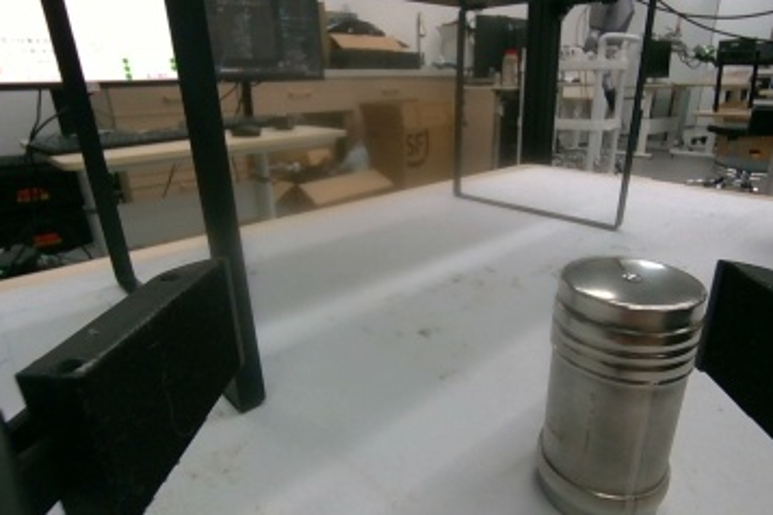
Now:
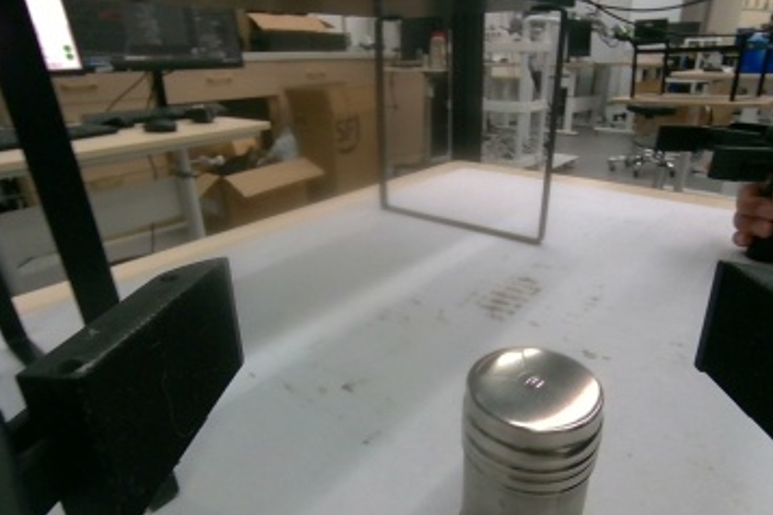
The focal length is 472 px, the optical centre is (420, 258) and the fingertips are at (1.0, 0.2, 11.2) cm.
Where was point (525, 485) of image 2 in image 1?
[620, 373]
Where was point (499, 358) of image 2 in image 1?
[594, 262]
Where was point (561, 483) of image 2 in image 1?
[659, 373]
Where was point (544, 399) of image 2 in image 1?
[643, 288]
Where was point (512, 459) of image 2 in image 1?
[608, 343]
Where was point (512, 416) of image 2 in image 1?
[610, 298]
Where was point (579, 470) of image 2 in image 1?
[679, 361]
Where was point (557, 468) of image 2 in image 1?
[656, 354]
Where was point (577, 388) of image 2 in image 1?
[678, 283]
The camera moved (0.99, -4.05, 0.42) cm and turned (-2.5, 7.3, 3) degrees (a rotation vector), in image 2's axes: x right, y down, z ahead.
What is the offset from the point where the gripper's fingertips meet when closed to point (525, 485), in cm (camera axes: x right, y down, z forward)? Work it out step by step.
In image 1: (620, 373)
Lens distortion: small
Corrected for the turn = (620, 373) rotated by (2.5, -7.3, -3) degrees = (556, 338)
Parallax in y = 338 - 485 = -147 px
Pixels from centre = 338 - 258 = 80 px
Depth = (focal length × move down - pixels from centre × move ahead) / parallax = (472 × (-4.05) - 80 × 0.42) / (-147) = (-1911.6 - 33.6) / (-147) = -1945.2 / (-147) = 13.2 cm
Right of the camera = (x - centre x) × depth / focal length = (525 - 420) × 13.2 / 472 = 2.9 cm
Down from the camera = (y - centre y) × depth / focal length = (485 - 258) × 13.2 / 472 = 6.3 cm
From the fingertips = (right, down, depth) - fingertips = (2.9, 6.3, 13.2) - (1.0, 0.2, 11.2) = (1.9, 6.1, 2.0) cm
Between the fingers? no
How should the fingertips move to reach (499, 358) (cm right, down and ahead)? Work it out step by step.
In image 1: (594, 262)
Lens distortion: small
Corrected for the turn = (594, 262) rotated by (2.5, -7.3, -3) degrees = (528, 234)
Parallax in y = 234 - 358 = -124 px
Pixels from centre = 234 - 258 = -24 px
Depth = (focal length × move down - pixels from centre × move ahead) / parallax = (472 × (-4.05) - (-24) × 0.42) / (-124) = (-1911.6 - (-10.08)) / (-124) = -1901.52 / (-124) = 15.3 cm
Right of the camera = (x - centre x) × depth / focal length = (499 - 420) × 15.3 / 472 = 2.6 cm
Down from the camera = (y - centre y) × depth / focal length = (358 - 258) × 15.3 / 472 = 3.2 cm
From the fingertips = (right, down, depth) - fingertips = (2.6, 3.2, 15.3) - (1.0, 0.2, 11.2) = (1.6, 3.0, 4.1) cm
Between the fingers? no
